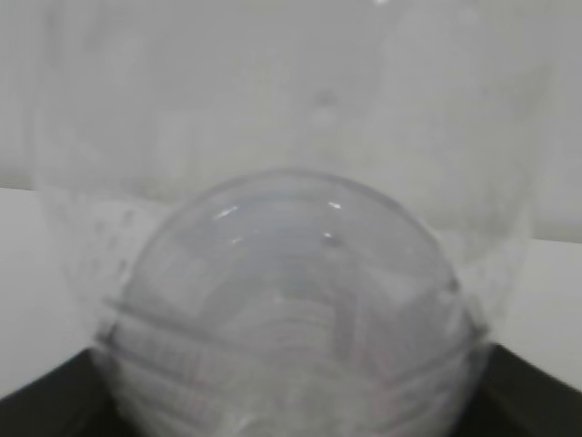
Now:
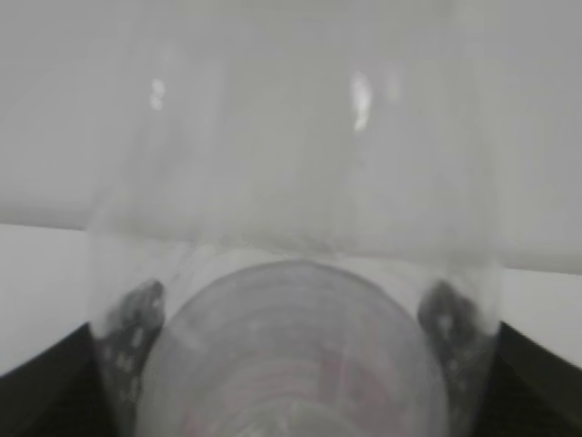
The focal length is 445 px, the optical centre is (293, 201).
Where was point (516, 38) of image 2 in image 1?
out of view
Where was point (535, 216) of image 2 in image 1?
[550, 181]
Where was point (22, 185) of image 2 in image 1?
[3, 144]
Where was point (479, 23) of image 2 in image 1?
out of view
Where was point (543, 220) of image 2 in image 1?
[558, 186]
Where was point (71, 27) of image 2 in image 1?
out of view
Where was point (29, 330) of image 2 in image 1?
[8, 293]
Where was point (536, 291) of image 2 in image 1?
[549, 261]
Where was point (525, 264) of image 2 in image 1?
[537, 233]
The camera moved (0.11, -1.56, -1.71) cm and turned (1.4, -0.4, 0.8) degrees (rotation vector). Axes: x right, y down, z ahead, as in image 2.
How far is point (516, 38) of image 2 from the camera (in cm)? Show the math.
Match in image 1: out of view, so can't triangulate
Depth ~ 19.8 cm
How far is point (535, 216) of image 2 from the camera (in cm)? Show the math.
Match in image 1: (550, 181)
Lens distortion: small
Corrected for the turn = (550, 181) rotated by (-1.4, 0.4, -0.8) degrees = (554, 188)
Disparity in y = 188 - 216 = -28 px
Pixels from centre = 188 - 201 = -13 px
Depth = (focal length * move down - pixels from centre * move ahead) / disparity = (445 * (-1.56) - (-13) * (-1.71)) / (-28) = (-694.2 - 22.23) / (-28) = -716.43 / (-28) = 25.6 cm
